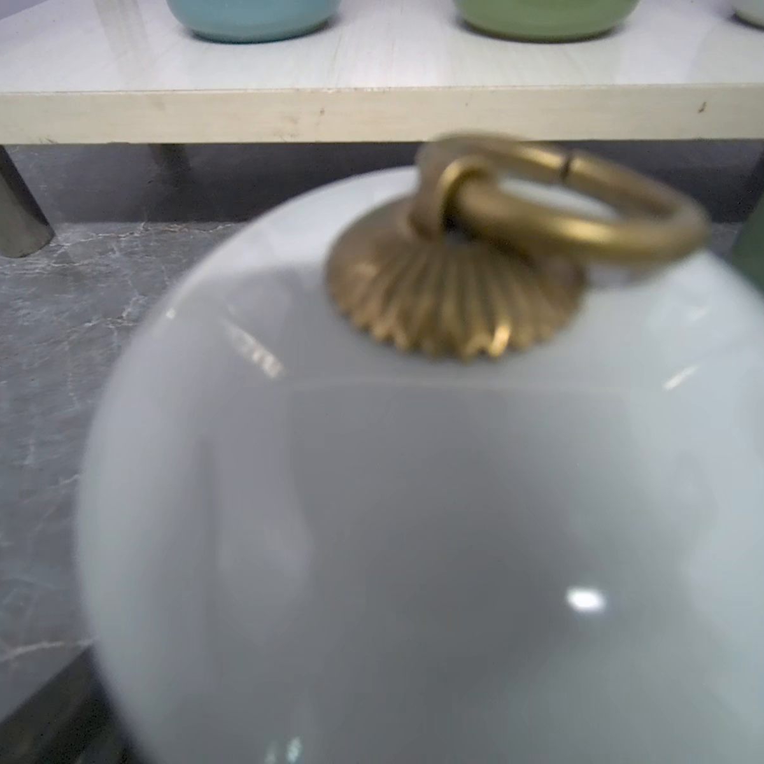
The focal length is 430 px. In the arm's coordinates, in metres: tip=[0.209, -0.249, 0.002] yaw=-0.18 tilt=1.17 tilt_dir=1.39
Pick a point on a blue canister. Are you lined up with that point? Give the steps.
Blue canister: pixel (232, 25)
Going straight down, the gripper lands at: (371, 623)
Gap right in the image ≈ -0.051 m
Gap up in the image ≈ 0.178 m
Image right, in the arm's axes = (cos(yaw), sin(yaw)) = (cos(-0.18), sin(-0.18)) = (0.984, -0.179)
Image up, in the arm's axes = (-sin(yaw), cos(yaw)) = (0.179, 0.984)
Move = gap right · image right + gap up · image up = -0.051 · (0.984, -0.179) + 0.178 · (0.179, 0.984) = (-0.018, 0.184) m
New position = tip + move = (0.209, -0.249) + (-0.018, 0.184) = (0.191, -0.065) m
Distance to move = √((-0.018)² + 0.184²) = 0.185 m
Lined up (within 0.02 m)? 0.185 ≥ 0.02, so no
